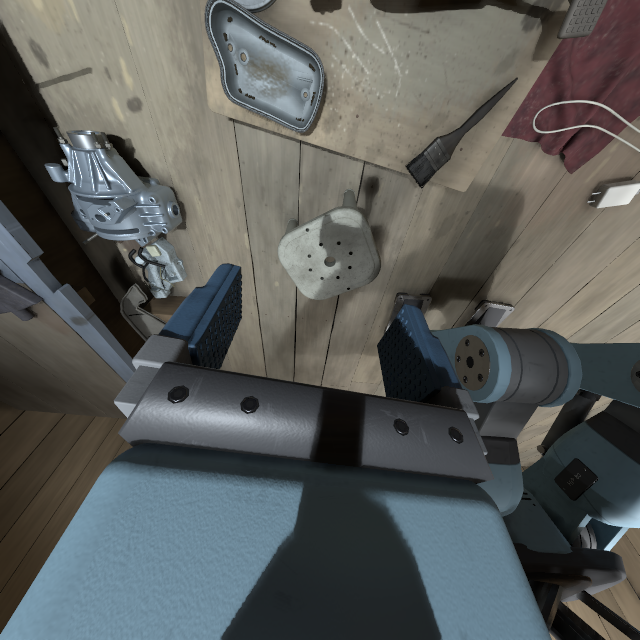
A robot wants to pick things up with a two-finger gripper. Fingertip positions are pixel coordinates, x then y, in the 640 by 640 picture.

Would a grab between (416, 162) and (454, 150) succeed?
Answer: No

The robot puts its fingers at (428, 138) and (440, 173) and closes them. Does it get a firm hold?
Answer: Yes

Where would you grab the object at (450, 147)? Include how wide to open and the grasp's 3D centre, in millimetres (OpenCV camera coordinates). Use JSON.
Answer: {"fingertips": [[437, 130], [452, 162]], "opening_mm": 71, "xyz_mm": [250, -346, 450]}

